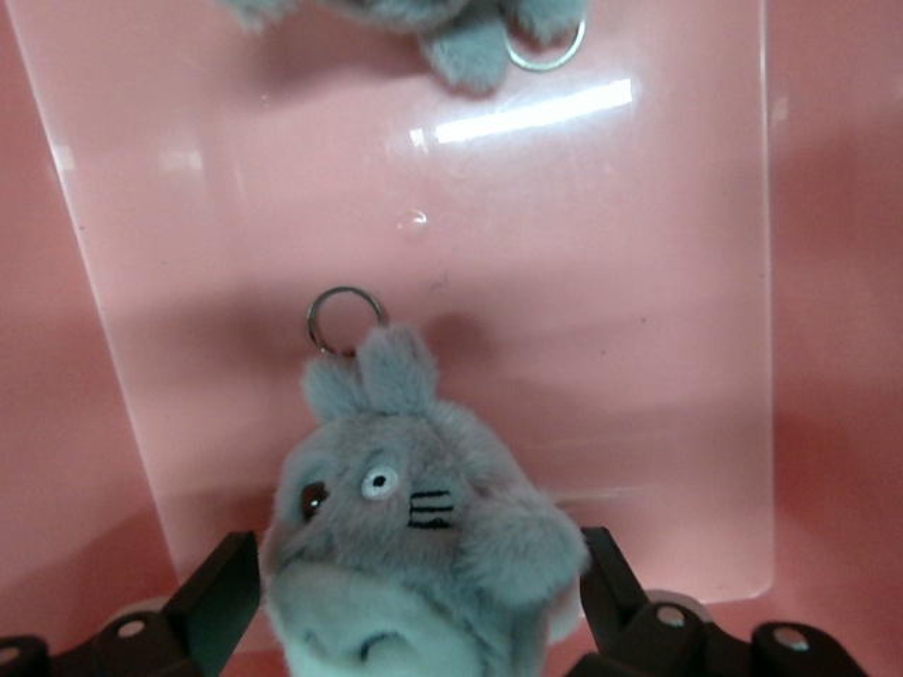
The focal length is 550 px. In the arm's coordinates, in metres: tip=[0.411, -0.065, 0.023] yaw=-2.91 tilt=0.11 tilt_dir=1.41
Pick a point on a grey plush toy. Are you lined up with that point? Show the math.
Grey plush toy: at (418, 557)
Going straight down, the gripper lands at: (418, 539)
Error right in the image ≈ 0.004 m
Error up in the image ≈ 0.018 m (as if seen from straight overhead; perspective puts the point's pixel below the landing spot)
Image right, in the arm's axes = (cos(yaw), sin(yaw)) = (cos(-2.91), sin(-2.91)) = (-0.973, -0.230)
Image up, in the arm's axes = (-sin(yaw), cos(yaw)) = (0.230, -0.973)
Move = error right × image right + error up × image up = 0.004 × (-0.973, -0.230) + 0.018 × (0.230, -0.973) = (0.000, -0.018) m
Goal = tip + move = (0.411, -0.065) + (0.000, -0.018) = (0.411, -0.083) m
Length of the move = √(0.000² + (-0.018)²) = 0.018 m
Lined up (within 0.02 m)? 0.018 < 0.02, so yes
